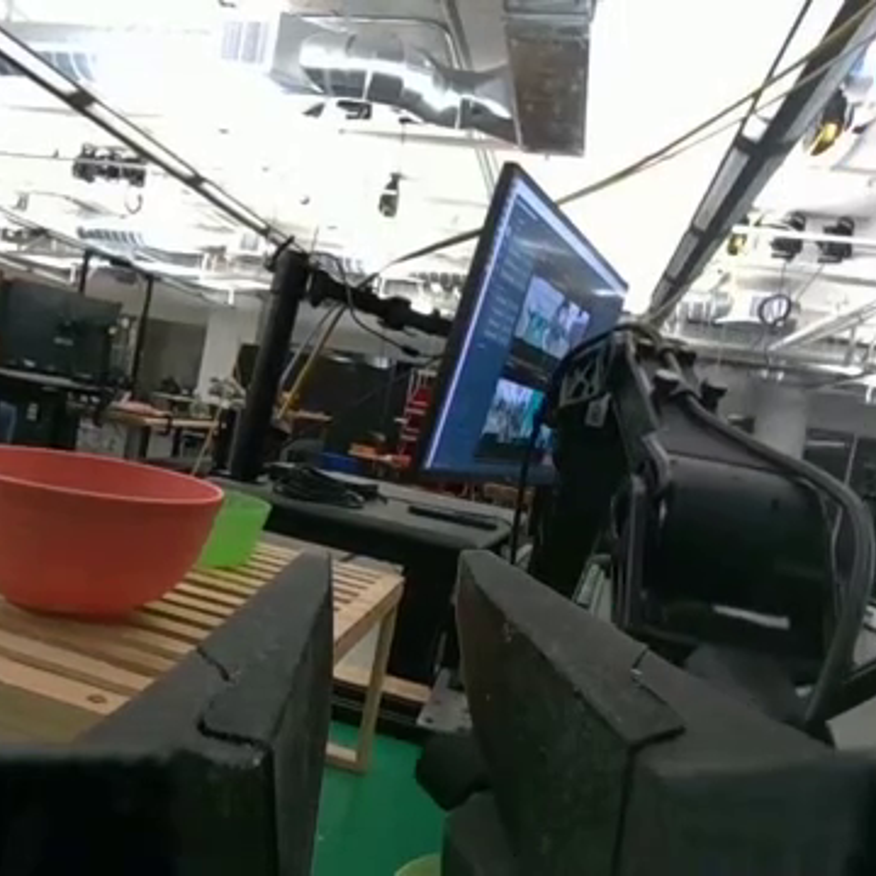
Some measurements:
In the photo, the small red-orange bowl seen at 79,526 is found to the left of the gripper.
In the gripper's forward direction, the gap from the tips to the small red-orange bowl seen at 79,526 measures 22.9 cm.
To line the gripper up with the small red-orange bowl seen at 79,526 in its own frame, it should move 12.3 cm left and 10.2 cm down.
